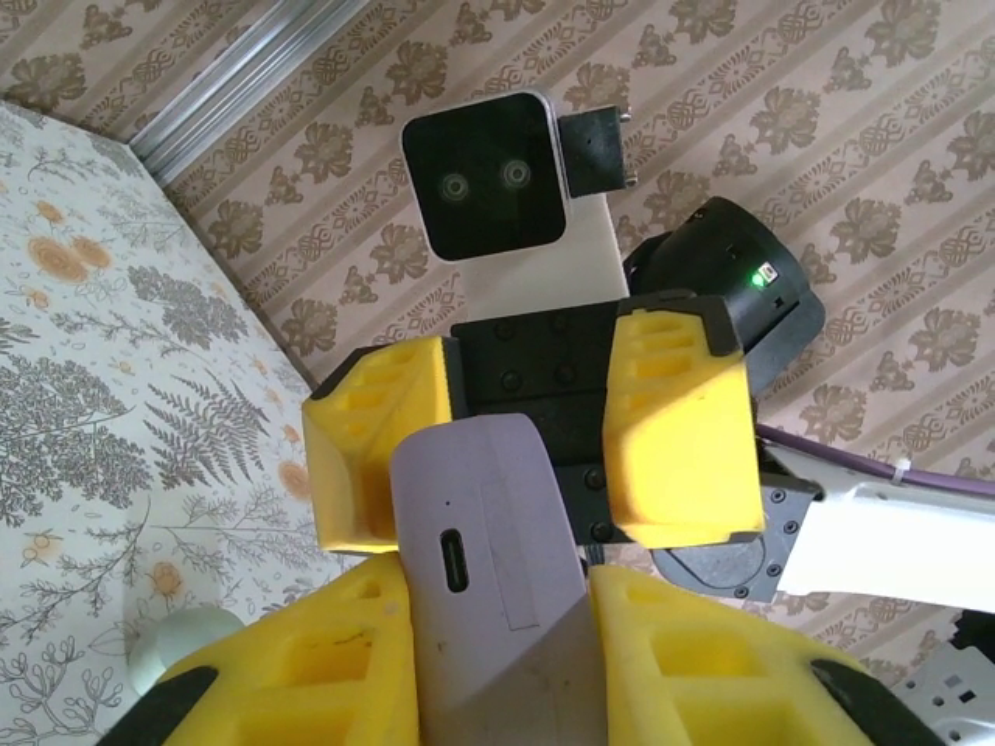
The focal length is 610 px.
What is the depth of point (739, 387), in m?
0.108
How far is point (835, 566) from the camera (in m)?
0.274
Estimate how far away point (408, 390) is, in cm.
13.2
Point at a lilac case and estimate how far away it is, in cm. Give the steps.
Pixel: (509, 664)
Edges: (411, 596), (582, 576)
Apparent size = √((582 − 411)² + (596 − 576)²) = 172 px
Real size ≈ 2.3 cm
Depth = focal length × real size / apparent size = 610 × 2.3 / 172 = 8.2 cm
